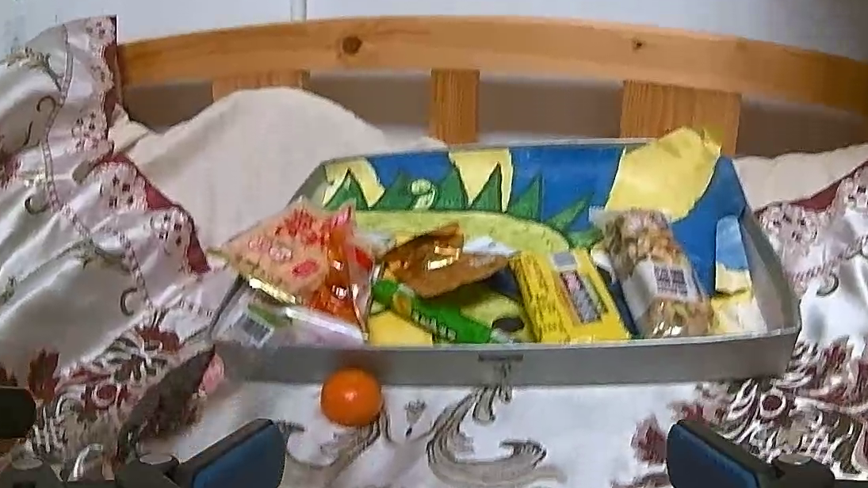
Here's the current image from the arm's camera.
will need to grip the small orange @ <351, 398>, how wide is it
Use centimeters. around 3.4 centimeters
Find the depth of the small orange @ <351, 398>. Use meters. around 0.304 meters
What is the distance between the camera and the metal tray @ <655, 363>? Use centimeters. around 30.6 centimeters
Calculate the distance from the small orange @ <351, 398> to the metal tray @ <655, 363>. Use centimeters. around 16.3 centimeters
